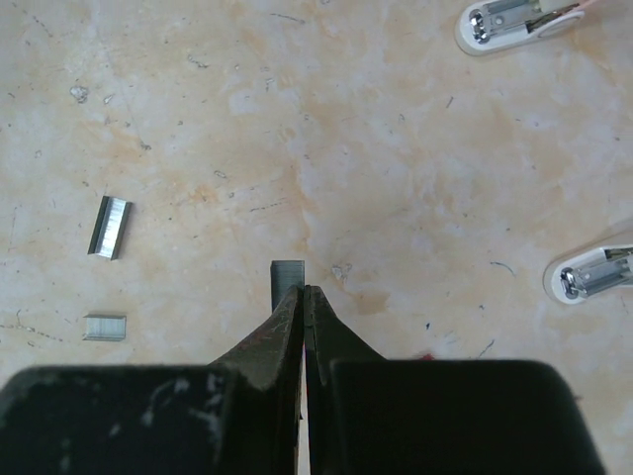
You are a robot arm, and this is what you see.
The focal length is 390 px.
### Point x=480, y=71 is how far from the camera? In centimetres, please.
22.7 cm.

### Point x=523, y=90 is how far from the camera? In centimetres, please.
23.0 cm.

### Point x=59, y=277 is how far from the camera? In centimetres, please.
20.8 cm.

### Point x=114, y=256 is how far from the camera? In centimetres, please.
20.6 cm.

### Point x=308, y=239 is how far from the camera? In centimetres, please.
22.1 cm.

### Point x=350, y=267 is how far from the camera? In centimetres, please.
22.4 cm.

